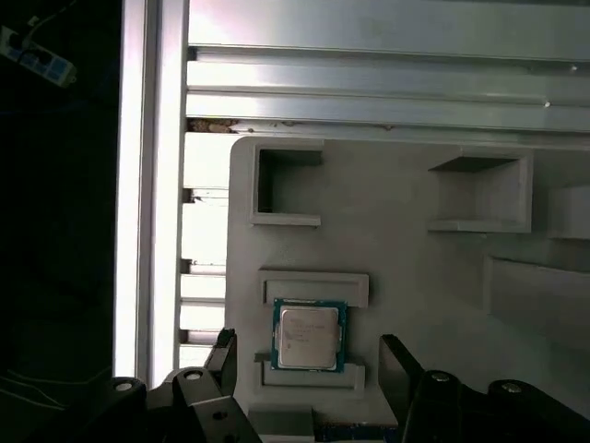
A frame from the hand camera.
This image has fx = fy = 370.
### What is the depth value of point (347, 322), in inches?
7.9

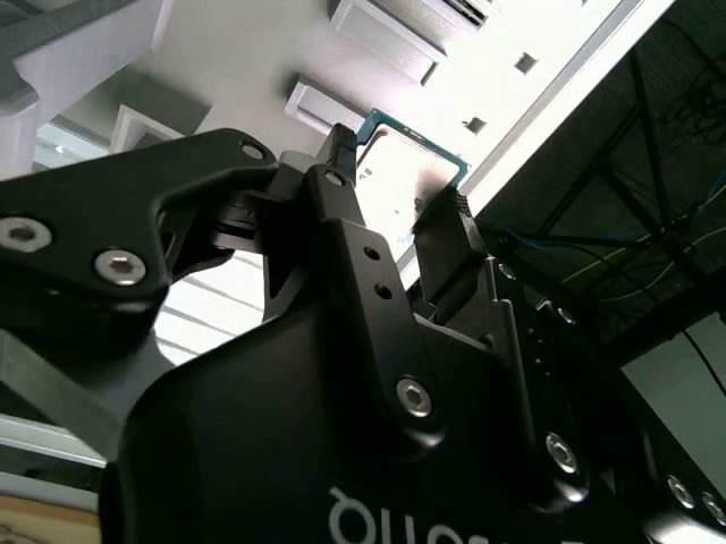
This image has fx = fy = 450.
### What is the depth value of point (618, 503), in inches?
3.2

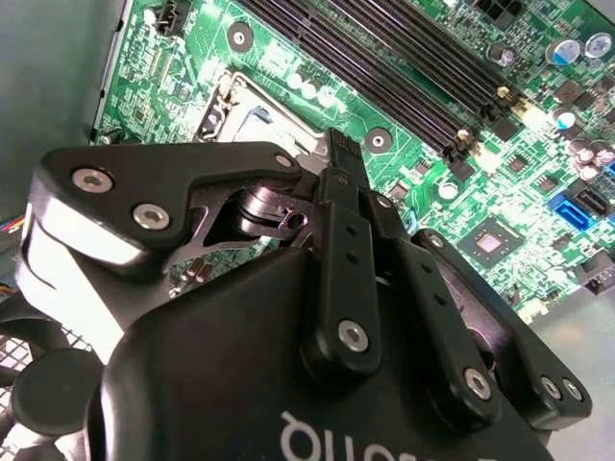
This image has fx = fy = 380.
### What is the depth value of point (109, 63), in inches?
7.6

